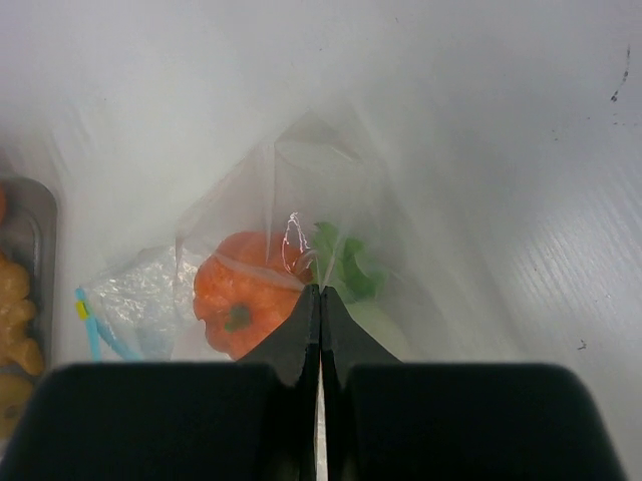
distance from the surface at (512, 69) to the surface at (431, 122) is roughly 45 millimeters
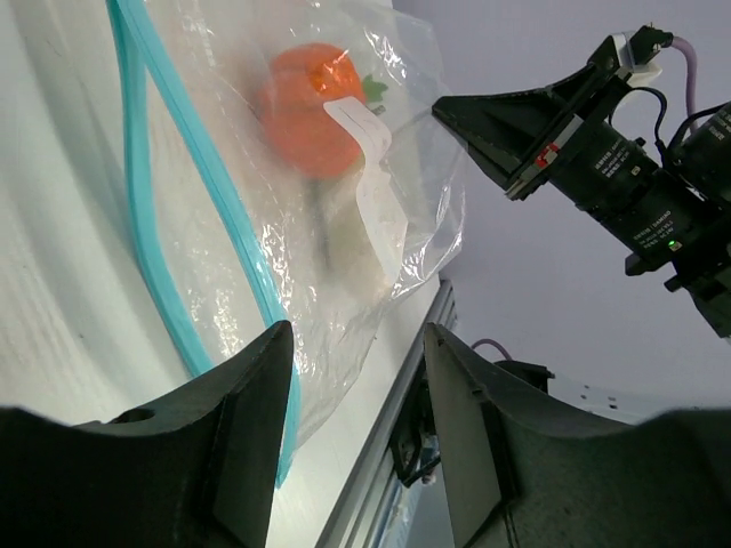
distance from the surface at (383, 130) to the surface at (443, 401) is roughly 201 millimeters
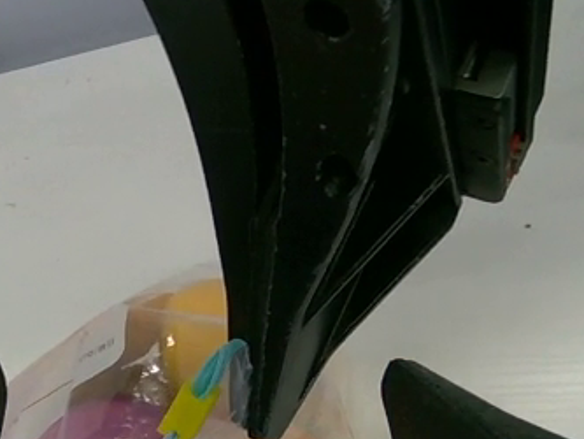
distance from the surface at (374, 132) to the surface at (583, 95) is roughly 401 millimeters
